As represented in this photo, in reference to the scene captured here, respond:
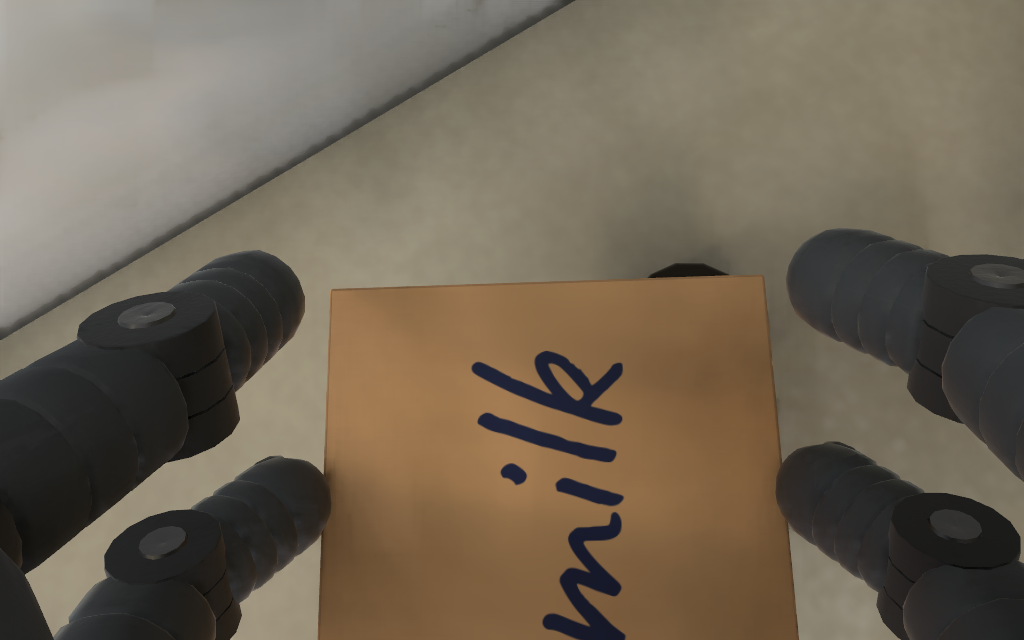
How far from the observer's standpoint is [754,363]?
145 millimetres

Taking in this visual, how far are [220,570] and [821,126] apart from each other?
188mm

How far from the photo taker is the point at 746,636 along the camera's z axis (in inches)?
5.27

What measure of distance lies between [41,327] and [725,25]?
0.676ft

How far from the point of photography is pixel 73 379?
0.091 metres

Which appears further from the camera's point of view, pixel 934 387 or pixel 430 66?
pixel 430 66

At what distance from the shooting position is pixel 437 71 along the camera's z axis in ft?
0.802

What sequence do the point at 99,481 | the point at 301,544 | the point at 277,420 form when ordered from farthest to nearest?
the point at 277,420 > the point at 301,544 > the point at 99,481

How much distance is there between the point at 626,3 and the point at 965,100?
9.6 cm

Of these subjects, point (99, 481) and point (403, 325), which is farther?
point (403, 325)

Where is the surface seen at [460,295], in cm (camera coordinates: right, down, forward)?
(-0.9, -0.4, 15.0)

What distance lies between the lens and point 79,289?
238 mm

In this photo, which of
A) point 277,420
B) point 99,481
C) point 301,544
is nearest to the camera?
point 99,481

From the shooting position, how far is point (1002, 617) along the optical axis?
0.102 metres

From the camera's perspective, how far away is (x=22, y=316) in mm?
234

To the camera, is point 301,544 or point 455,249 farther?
point 455,249

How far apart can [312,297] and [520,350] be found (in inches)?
3.91

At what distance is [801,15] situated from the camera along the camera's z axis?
0.241 metres

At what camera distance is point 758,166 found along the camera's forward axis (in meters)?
0.231

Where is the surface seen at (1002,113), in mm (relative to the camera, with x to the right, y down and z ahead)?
(131, -55, 230)

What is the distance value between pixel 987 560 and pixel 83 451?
109 mm

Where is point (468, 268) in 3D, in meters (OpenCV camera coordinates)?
(-0.012, -0.014, 0.229)
